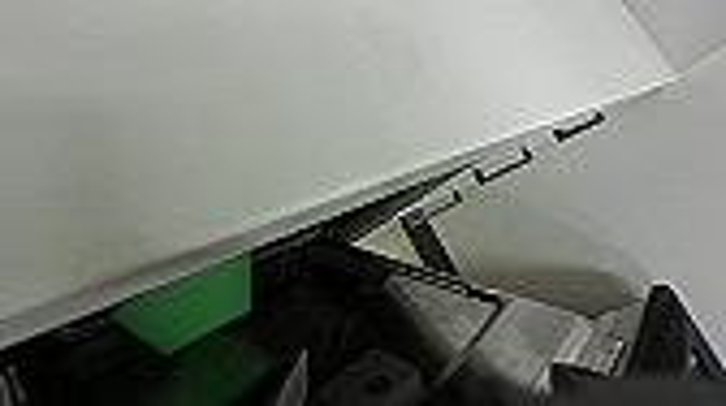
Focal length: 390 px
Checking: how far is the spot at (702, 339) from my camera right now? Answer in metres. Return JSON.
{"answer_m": 0.780}

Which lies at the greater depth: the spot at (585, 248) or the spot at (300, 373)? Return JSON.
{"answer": "spot at (585, 248)"}

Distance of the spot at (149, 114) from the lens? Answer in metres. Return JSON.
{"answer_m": 0.134}

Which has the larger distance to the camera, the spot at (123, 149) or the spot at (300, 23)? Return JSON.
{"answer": "spot at (300, 23)"}

